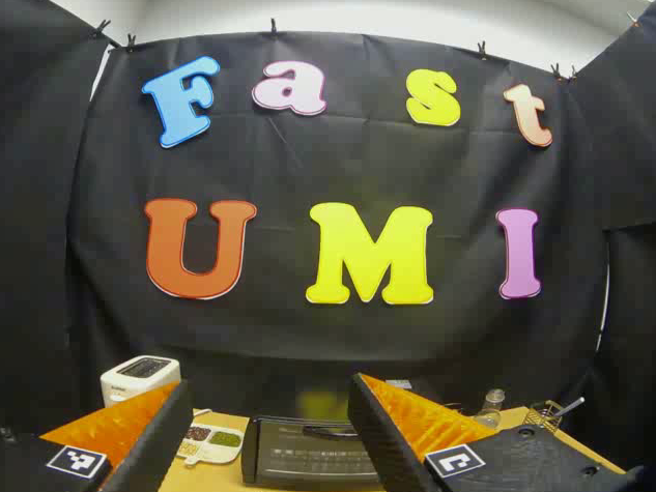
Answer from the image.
[request] The white toaster at <141, 378> nearer to the lens than the dark handle bar at <332, 432>?
[reply] No
[request] Is the spot at <357, 36> nearer than 0.7 m to the camera or not?
[reply] No
[request] In the actual world, the dark handle bar at <332, 432> is how far from the white toaster at <141, 378>?
[reply] 0.378 m
[request] Distance from camera: which is greater, the spot at <473, 411> or the spot at <53, 345>?
[reply] The spot at <473, 411>
[request] Is the spot at <344, 191> nearer to the point the photo was taken from than the spot at <310, 482>?
[reply] No
[request] Work out how far the spot at <252, 376> is from the camera's viewpoint.
[reply] 0.757 m
